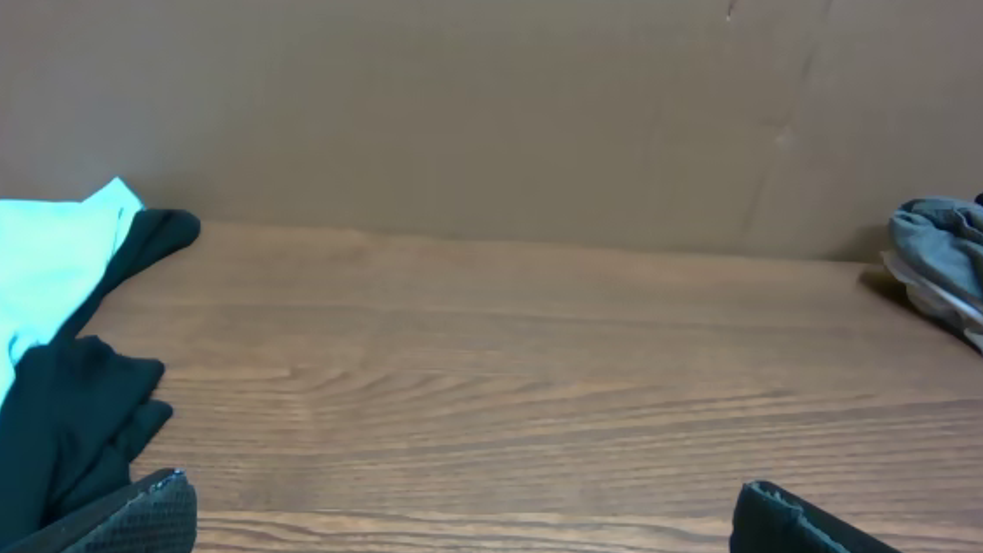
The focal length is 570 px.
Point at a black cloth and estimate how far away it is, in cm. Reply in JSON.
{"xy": [79, 419], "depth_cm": 30.1}
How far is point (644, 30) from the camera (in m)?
0.524
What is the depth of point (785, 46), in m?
0.542
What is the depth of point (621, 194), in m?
0.612
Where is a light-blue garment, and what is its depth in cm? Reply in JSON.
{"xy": [9, 257], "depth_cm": 43.3}
